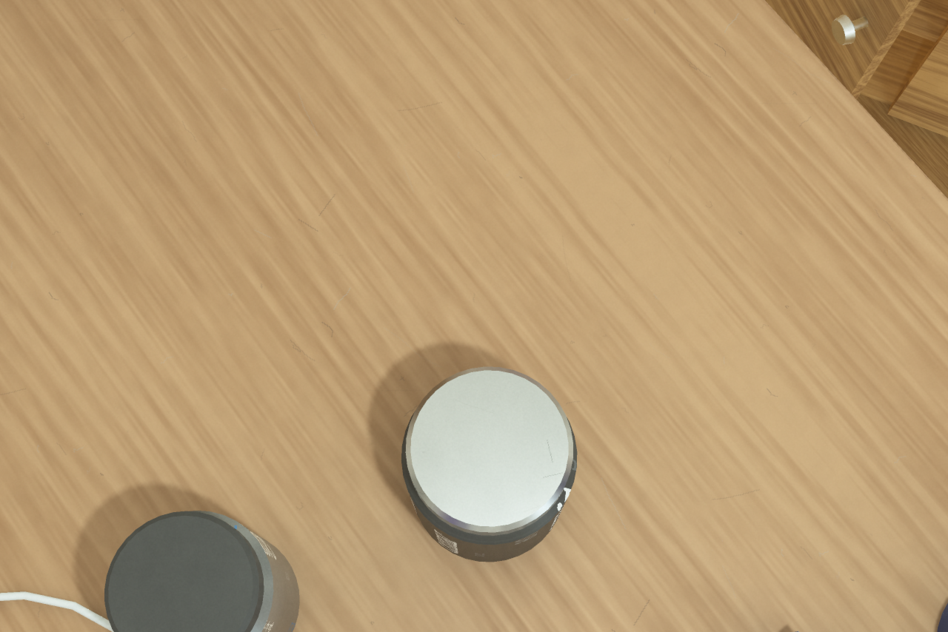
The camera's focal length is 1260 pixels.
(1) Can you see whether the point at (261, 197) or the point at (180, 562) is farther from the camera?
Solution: the point at (261, 197)
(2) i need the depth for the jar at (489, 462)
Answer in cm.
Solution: 48.1 cm
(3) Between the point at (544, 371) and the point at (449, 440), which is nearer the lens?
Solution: the point at (449, 440)
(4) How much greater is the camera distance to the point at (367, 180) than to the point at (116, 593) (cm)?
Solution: 15.2 cm
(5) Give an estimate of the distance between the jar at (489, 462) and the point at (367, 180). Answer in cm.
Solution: 19.6 cm
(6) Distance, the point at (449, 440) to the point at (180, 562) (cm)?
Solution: 11.1 cm
